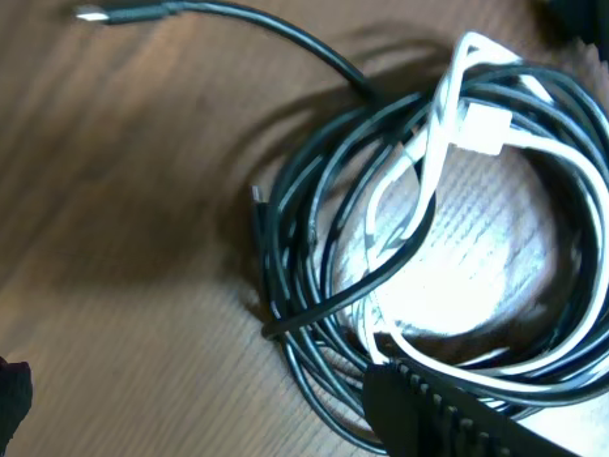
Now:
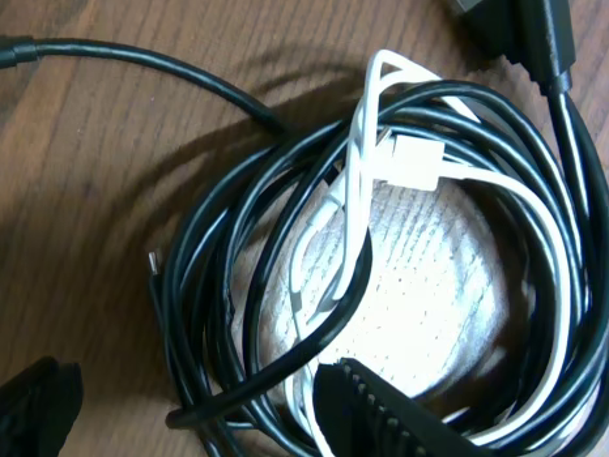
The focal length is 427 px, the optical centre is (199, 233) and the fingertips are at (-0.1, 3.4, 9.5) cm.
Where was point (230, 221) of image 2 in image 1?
[322, 165]
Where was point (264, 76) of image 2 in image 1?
[363, 46]
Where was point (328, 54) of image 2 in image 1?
[422, 30]
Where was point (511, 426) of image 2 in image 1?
[546, 360]
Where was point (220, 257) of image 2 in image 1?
[311, 194]
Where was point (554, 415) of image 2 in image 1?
[585, 356]
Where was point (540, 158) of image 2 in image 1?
[602, 134]
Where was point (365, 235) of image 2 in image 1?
[434, 189]
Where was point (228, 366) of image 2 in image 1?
[307, 287]
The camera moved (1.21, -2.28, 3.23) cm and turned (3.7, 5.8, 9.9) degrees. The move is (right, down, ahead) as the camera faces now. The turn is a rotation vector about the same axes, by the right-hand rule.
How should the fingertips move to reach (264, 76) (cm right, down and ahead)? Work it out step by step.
Same point in image 1: (363, 46)
Lens distortion: too large to triangulate
Depth ~ 13.5 cm
Right of the camera = (x - centre x) * depth / focal length = (264 - 199) * 13.5 / 427 = 2.1 cm
Down from the camera = (y - centre y) * depth / focal length = (76 - 233) * 13.5 / 427 = -5.0 cm
Offset = (right, down, depth) - fingertips = (2.1, -5.0, 13.5) - (-0.1, 3.4, 9.5) = (2.2, -8.4, 4.0) cm
Between the fingers? no
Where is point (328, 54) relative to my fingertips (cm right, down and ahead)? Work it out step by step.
Same point in image 1: (422, 30)
Lens distortion: too large to triangulate
Depth ~ 13.5 cm
Right of the camera = (x - centre x) * depth / focal length = (328 - 199) * 13.5 / 427 = 4.1 cm
Down from the camera = (y - centre y) * depth / focal length = (54 - 233) * 13.5 / 427 = -5.7 cm
Offset = (right, down, depth) - fingertips = (4.1, -5.7, 13.5) - (-0.1, 3.4, 9.5) = (4.2, -9.1, 4.0) cm
Between the fingers? no
